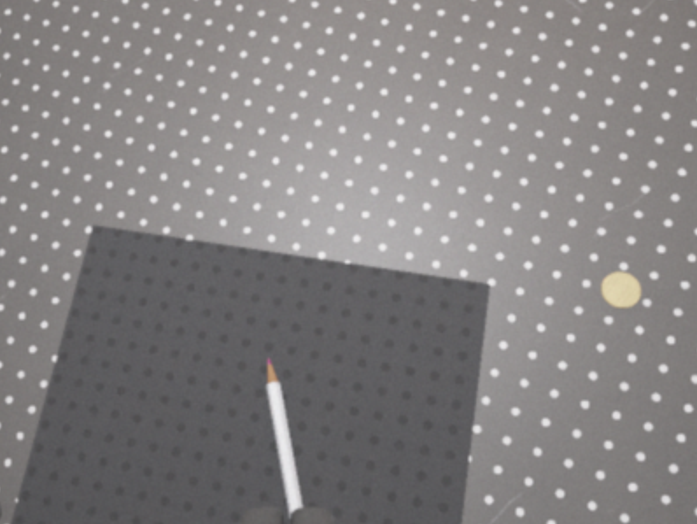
<question>Tell me which of the pencil located at (282,440) and the point at (223,116) is more distant from the lens.
1: the pencil located at (282,440) 2: the point at (223,116)</question>
<answer>2: the point at (223,116)</answer>
<question>Estimate the camera's range to the coin located at (620,290).
1: 68.6 cm 2: 15.2 cm 3: 25.1 cm 4: 41.5 cm</question>
<answer>4: 41.5 cm</answer>
<question>I'd like the distance from the camera to the point at (77,454).
1: 39.5 cm 2: 122.5 cm 3: 215.6 cm 4: 69.6 cm</question>
<answer>1: 39.5 cm</answer>
